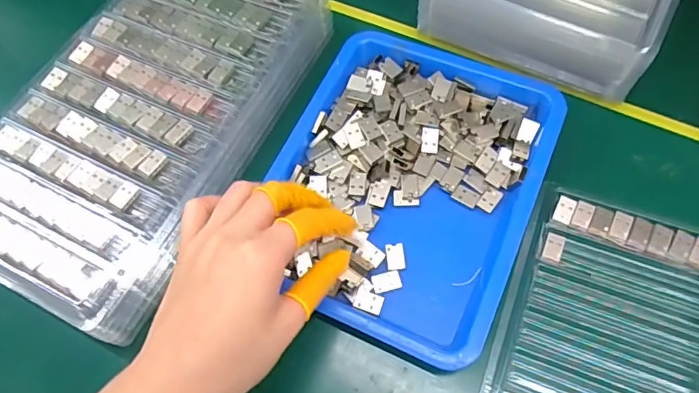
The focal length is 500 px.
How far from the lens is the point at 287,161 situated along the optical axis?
358 mm

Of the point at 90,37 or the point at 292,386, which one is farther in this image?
the point at 90,37

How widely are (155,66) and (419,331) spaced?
26.8 centimetres

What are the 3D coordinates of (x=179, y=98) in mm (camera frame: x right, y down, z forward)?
(-122, -71, 362)

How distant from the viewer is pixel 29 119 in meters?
0.362

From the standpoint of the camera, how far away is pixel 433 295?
331 mm

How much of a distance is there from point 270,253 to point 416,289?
0.124 m

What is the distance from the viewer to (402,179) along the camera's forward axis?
35.7 cm

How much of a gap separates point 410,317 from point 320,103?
0.550 ft

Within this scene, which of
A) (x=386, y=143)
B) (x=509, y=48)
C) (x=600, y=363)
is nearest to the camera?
(x=600, y=363)

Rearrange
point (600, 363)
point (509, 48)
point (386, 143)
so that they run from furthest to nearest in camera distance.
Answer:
1. point (509, 48)
2. point (386, 143)
3. point (600, 363)

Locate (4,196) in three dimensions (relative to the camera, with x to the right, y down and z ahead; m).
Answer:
(-0.228, 0.000, 0.332)

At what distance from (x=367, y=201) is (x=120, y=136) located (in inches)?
7.00

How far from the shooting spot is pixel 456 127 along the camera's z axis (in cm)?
36.5

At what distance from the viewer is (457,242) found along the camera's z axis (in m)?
0.344

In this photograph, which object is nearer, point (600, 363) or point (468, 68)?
point (600, 363)

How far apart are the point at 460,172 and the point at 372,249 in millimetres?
85

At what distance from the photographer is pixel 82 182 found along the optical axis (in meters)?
0.334

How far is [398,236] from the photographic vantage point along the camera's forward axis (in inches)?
13.60

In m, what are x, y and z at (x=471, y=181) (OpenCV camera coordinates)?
(0.086, -0.011, 0.355)

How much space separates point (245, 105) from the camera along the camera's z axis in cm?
36.2

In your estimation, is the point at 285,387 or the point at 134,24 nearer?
the point at 285,387

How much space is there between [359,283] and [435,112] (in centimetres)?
13.9
